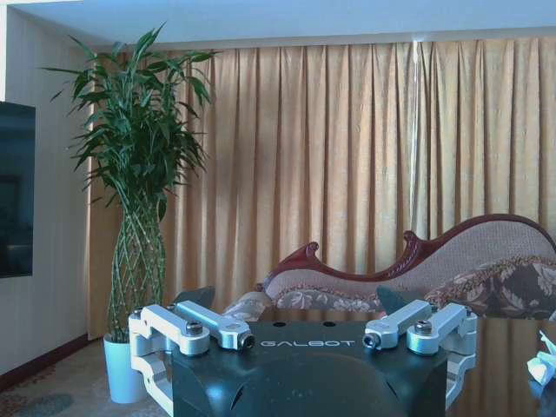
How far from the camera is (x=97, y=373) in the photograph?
2.213m

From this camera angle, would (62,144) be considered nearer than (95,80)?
No

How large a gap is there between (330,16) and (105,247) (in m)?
2.349

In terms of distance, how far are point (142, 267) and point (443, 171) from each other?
2.159 metres

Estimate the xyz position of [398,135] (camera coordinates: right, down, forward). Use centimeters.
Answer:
(86.8, -56.8, 249.7)

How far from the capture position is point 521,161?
243.6cm

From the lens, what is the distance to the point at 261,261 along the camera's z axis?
8.611 ft

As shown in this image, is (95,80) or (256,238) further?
(256,238)

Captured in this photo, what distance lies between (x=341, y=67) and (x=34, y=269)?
255.7 cm

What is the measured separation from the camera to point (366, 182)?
2514 millimetres

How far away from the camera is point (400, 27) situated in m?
2.239

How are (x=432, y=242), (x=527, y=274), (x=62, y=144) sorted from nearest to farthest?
(x=527, y=274)
(x=432, y=242)
(x=62, y=144)

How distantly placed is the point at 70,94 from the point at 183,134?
3.546ft

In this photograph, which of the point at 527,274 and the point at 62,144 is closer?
the point at 527,274

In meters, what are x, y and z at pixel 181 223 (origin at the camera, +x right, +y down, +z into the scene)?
(-0.765, 0.079, 2.656)

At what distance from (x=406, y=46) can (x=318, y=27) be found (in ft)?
2.385

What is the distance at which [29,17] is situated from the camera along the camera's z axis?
210.9cm

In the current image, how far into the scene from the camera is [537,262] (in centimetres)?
165.0

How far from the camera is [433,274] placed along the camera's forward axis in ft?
6.203

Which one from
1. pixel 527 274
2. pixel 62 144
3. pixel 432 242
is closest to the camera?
pixel 527 274

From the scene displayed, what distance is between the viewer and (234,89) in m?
2.640

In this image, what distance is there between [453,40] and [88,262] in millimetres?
3267

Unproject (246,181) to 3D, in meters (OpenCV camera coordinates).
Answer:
(-0.256, -0.249, 2.630)
